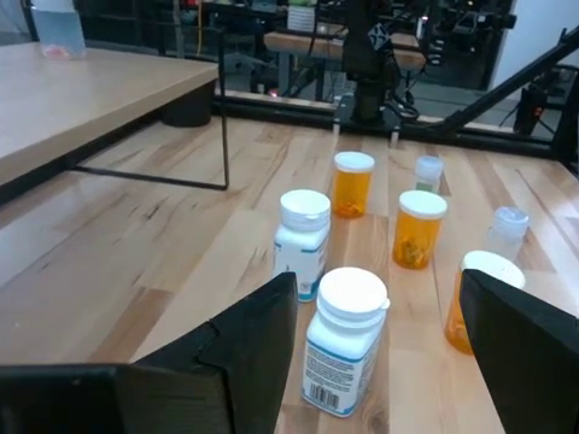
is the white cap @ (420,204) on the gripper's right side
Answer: Yes
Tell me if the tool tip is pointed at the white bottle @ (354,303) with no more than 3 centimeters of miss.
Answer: No
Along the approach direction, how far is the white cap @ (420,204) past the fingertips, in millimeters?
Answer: 248 millimeters
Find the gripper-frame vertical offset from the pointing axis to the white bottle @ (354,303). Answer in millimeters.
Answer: Down: 59 millimeters
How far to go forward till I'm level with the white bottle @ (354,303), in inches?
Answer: 3.5 inches
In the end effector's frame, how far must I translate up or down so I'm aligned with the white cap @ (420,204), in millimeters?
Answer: Down: 53 millimeters
